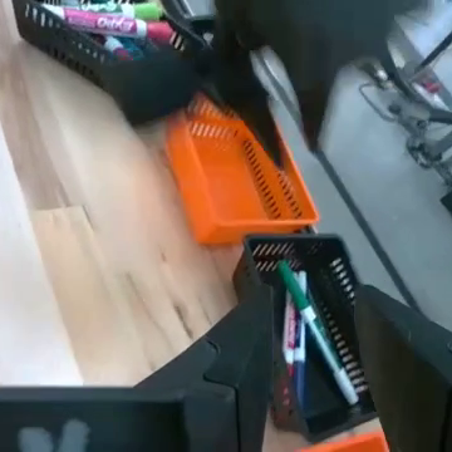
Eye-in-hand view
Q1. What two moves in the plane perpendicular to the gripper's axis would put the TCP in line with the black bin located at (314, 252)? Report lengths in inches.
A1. 1.0in right and 3.9in down

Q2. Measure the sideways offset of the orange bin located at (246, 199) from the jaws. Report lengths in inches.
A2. 1.6in left

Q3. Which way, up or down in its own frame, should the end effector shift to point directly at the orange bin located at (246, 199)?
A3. down

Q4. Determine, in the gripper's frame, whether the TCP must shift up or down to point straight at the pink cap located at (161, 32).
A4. up

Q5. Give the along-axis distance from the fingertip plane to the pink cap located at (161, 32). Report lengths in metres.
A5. approximately 0.353m

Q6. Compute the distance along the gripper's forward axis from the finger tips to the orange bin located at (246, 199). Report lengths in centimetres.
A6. approximately 30.6cm

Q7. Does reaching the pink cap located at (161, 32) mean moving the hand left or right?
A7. left

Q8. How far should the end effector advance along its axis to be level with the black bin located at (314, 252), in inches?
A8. approximately 9.9in

